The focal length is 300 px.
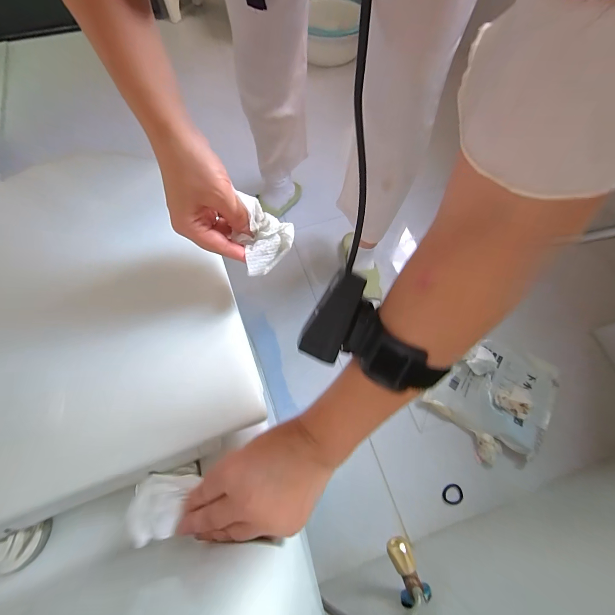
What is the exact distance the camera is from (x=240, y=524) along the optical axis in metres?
0.221

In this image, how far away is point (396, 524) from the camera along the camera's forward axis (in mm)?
592

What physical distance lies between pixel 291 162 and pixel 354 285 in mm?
676

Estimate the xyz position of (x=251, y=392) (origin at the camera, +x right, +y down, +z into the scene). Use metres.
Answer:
(-0.056, 0.085, 0.299)

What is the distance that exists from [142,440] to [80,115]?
1.430 m

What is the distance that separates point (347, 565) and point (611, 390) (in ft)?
2.392

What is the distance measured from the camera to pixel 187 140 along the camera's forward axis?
240 millimetres

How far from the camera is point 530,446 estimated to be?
62.2 centimetres

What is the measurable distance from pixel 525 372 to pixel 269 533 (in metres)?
0.739

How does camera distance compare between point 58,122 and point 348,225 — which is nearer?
point 348,225

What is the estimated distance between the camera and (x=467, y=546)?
3.711ft

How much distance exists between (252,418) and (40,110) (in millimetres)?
1518

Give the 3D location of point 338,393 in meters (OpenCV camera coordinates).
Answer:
(0.025, 0.069, 0.241)

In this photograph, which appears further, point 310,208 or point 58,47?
point 58,47

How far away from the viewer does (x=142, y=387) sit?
0.328m

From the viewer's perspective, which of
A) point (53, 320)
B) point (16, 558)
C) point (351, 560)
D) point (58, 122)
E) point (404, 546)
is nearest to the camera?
point (16, 558)

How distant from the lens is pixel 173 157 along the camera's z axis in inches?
9.48

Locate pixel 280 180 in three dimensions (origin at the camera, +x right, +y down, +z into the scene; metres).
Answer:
(-0.072, -0.342, 0.805)

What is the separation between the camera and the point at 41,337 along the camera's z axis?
378mm

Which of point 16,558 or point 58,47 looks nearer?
point 16,558

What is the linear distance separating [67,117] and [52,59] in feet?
0.901

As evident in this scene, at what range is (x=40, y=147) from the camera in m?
1.094

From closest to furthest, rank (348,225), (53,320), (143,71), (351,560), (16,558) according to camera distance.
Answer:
(143,71)
(16,558)
(53,320)
(351,560)
(348,225)
